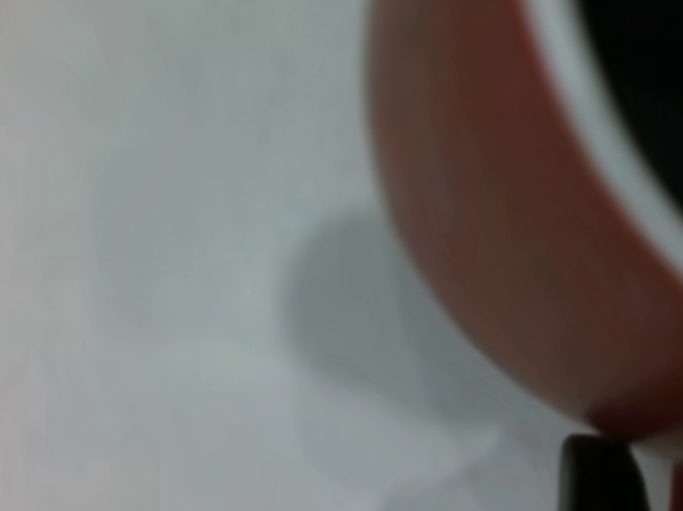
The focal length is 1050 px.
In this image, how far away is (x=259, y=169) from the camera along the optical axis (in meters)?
0.168

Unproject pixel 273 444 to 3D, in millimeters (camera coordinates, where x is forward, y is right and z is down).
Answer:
(166, -10, 29)

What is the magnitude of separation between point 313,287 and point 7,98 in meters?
0.055

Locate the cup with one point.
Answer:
(492, 139)

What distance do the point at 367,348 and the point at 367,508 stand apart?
0.025 m

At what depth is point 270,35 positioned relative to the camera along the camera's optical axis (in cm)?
16.8

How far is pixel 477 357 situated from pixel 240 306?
38 mm

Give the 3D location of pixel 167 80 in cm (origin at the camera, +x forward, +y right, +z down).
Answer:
(16.8, -2.7, -2.7)

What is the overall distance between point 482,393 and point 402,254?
0.084 ft

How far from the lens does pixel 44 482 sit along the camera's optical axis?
0.542 ft

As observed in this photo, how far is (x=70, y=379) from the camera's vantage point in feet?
0.544

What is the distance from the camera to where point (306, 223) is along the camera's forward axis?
0.168 metres

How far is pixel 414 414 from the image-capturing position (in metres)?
0.167

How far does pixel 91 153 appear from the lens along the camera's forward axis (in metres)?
0.167

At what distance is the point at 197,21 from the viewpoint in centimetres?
16.8
